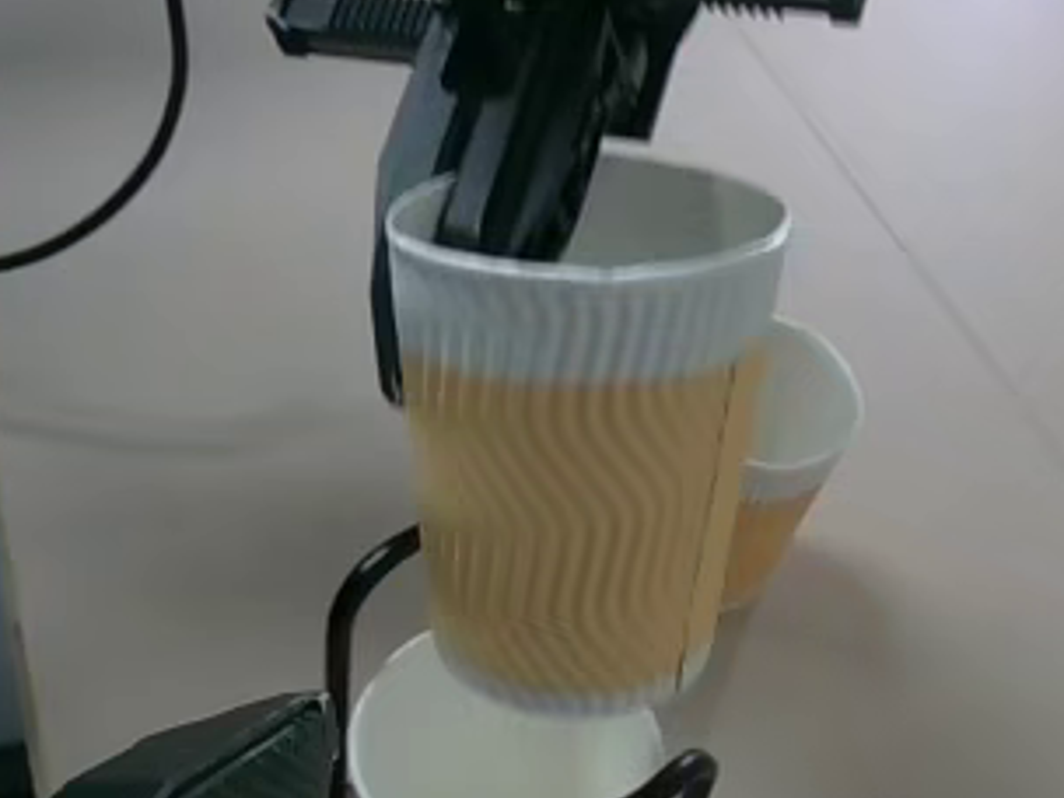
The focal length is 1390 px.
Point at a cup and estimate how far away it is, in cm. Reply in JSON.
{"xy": [579, 393], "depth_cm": 21.9}
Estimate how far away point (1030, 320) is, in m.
0.598
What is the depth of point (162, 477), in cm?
45.0
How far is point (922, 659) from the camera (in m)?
0.470
